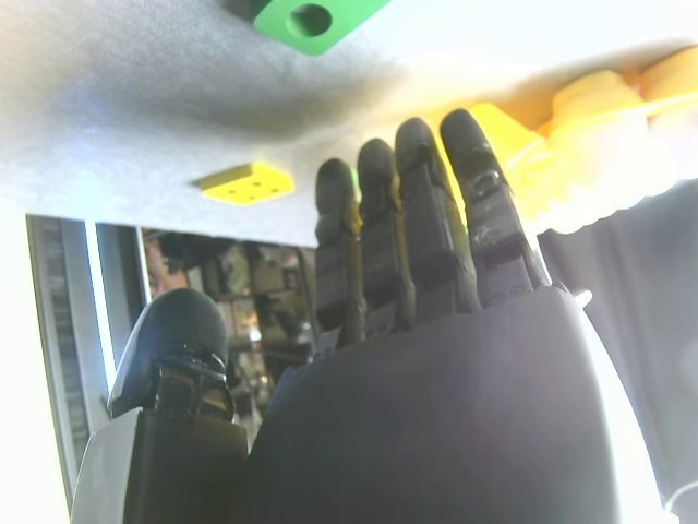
Say which is more distant from the camera: the point at <211, 171> or the point at <598, 135>.
[1] the point at <211, 171>
[2] the point at <598, 135>
1
What's the camera depth reading for the point at <17, 447>?
[1] 19.1 centimeters
[2] 53.5 centimeters
[3] 32.0 centimeters
[4] 89.6 centimeters
3
For my depth test, please say which of the point at <438, 16> and the point at <440, 88> is the farther object.
[1] the point at <438, 16>
[2] the point at <440, 88>
2
Is the point at <590, 177> out past 10 centimeters from the camera?
[1] No
[2] Yes
2
